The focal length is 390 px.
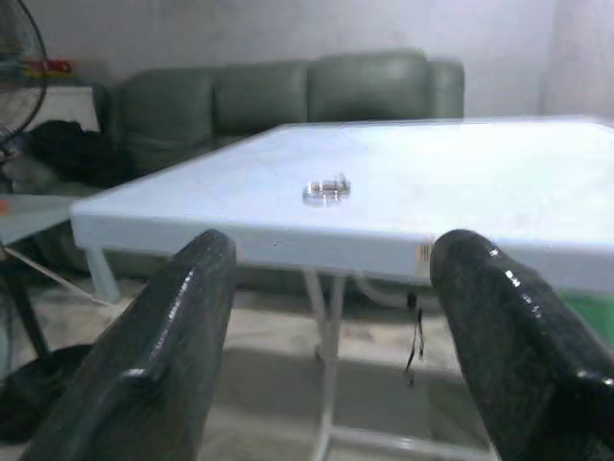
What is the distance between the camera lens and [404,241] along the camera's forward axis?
325mm

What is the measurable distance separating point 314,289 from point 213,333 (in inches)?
30.17

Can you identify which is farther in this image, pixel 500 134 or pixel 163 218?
pixel 500 134

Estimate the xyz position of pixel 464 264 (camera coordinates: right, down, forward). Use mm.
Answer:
(35, 8, 86)

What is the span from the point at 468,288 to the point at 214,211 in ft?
1.12

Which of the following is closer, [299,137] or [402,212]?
[402,212]

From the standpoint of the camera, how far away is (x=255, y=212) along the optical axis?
387mm

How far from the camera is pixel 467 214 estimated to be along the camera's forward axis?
358mm

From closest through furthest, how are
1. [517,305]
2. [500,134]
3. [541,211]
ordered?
[517,305] < [541,211] < [500,134]

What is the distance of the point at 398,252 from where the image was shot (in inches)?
12.94

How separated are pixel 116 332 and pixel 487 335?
0.07 meters

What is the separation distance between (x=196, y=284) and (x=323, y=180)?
1.449 feet

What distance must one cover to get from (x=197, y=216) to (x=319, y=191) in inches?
5.45

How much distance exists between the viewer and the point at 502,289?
0.234 feet

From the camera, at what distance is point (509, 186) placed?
44.4cm

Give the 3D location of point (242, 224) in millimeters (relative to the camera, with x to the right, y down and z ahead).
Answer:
(-60, -4, 364)

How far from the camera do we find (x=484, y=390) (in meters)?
0.08

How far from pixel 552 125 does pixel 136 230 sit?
90.1 cm

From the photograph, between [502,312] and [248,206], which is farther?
[248,206]

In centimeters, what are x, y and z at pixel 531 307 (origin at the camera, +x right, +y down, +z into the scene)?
(3.7, 1.3, 6.5)

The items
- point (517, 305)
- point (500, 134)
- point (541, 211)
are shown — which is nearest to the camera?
point (517, 305)

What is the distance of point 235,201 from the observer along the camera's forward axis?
1.429 ft

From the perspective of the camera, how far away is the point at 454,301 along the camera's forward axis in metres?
0.09
